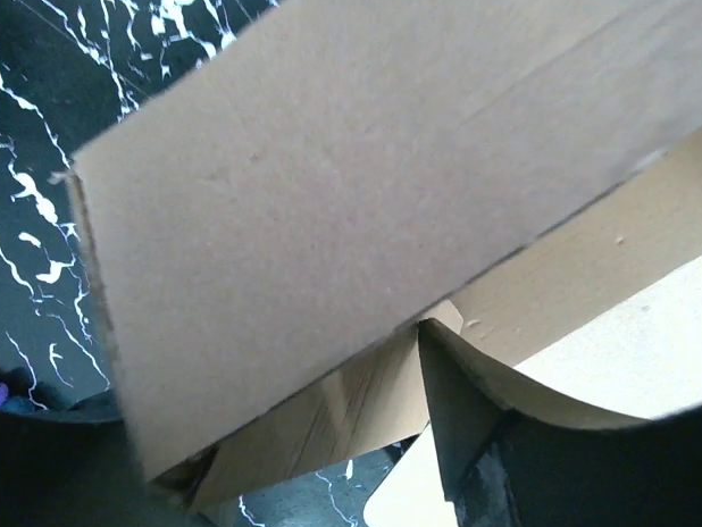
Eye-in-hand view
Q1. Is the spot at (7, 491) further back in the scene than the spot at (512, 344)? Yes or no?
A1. No.

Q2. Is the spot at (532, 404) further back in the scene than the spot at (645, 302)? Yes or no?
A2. No.

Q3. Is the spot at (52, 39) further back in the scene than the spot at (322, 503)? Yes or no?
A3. No.

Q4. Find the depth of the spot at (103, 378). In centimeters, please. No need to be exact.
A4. Approximately 25 cm.

